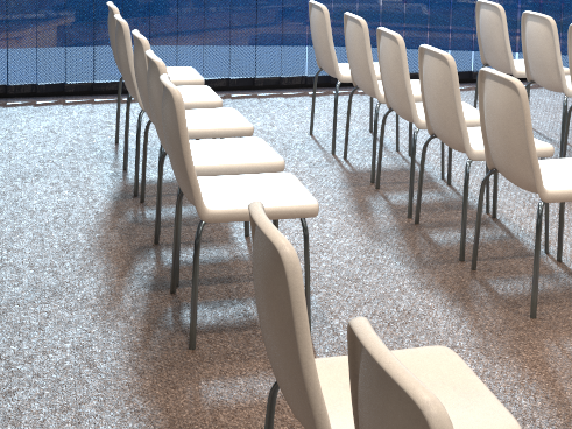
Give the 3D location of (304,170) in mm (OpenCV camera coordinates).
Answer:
(106, -247, 5846)

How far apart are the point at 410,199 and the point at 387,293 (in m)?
0.96

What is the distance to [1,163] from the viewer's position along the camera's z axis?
19.3 feet

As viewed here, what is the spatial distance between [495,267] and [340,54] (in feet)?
12.8

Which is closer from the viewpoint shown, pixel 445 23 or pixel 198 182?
pixel 198 182

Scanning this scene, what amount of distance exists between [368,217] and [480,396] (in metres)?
2.71

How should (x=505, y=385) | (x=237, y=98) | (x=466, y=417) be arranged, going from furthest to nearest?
(x=237, y=98) > (x=505, y=385) > (x=466, y=417)

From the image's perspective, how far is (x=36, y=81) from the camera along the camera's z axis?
24.6 feet

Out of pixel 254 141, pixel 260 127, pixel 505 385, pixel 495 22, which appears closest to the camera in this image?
pixel 505 385

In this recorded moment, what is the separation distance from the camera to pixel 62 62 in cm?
753

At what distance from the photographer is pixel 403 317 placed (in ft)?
13.0

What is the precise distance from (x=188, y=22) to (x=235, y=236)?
328cm

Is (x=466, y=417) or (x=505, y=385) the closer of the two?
(x=466, y=417)

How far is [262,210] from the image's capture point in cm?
221

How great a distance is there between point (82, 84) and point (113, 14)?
190cm

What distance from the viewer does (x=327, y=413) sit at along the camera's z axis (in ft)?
7.65

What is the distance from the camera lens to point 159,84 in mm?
4077

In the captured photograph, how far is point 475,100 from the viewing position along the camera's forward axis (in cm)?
686

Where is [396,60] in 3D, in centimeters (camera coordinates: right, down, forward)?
(54, -74, 494)

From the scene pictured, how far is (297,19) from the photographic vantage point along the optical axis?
786 cm

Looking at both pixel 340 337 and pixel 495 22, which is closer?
pixel 340 337

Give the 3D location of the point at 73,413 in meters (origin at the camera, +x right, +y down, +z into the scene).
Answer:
(-0.63, 0.58, 3.27)

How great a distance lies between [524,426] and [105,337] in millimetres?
1468
